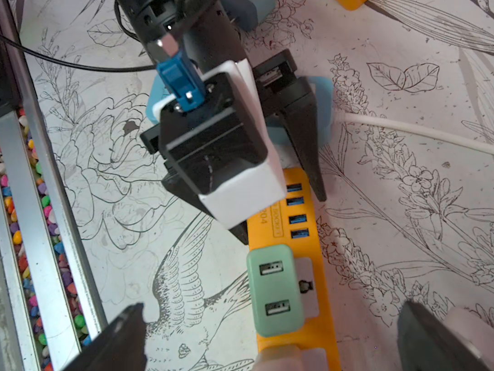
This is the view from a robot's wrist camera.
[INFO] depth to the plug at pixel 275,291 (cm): 17
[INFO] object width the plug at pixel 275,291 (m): 0.03
